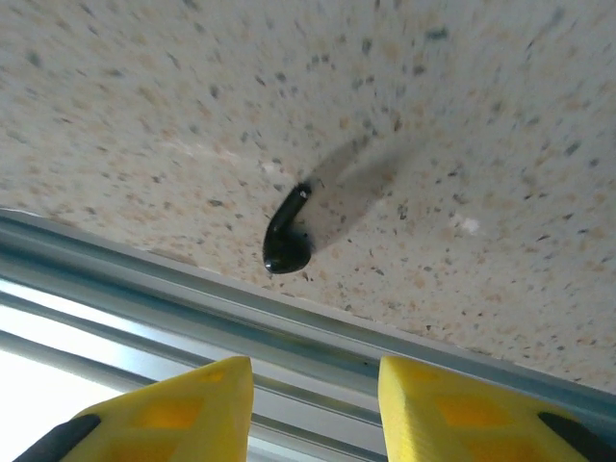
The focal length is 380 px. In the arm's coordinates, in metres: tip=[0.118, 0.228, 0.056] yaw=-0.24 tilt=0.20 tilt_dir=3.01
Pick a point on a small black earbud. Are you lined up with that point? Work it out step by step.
Small black earbud: at (287, 252)
Going straight down, the gripper lands at: (340, 269)
Error right in the image ~ -0.017 m
Error up in the image ~ 0.008 m
Image right, in the arm's axes = (cos(yaw), sin(yaw)) = (cos(-0.24), sin(-0.24)) = (0.971, -0.238)
Image up, in the arm's axes = (-sin(yaw), cos(yaw)) = (0.238, 0.971)
Move = error right * image right + error up * image up = -0.017 * (0.971, -0.238) + 0.008 * (0.238, 0.971) = (-0.015, 0.012) m
Target = tip + move = (0.118, 0.228) + (-0.015, 0.012) = (0.103, 0.240) m
Length of the move = sqrt((-0.015)**2 + 0.012**2) = 0.019 m
Lined up (within 0.02 m)? 0.019 < 0.02, so yes
